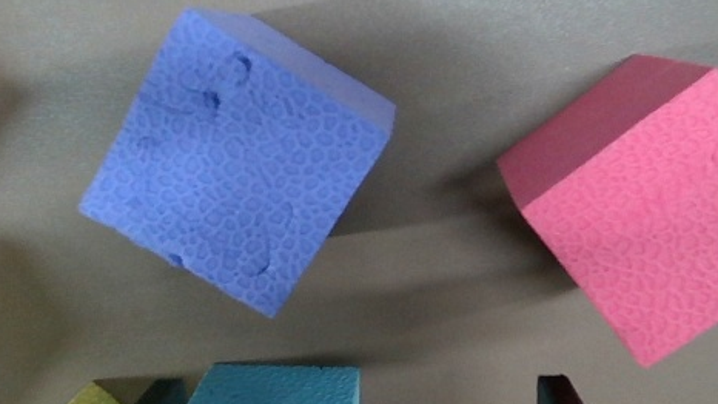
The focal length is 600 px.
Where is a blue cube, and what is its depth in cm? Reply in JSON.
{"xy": [239, 158], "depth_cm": 14.9}
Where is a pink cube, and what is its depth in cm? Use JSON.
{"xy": [654, 188], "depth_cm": 15.1}
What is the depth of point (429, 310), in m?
0.224
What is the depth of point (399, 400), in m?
0.234
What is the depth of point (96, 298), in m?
0.227
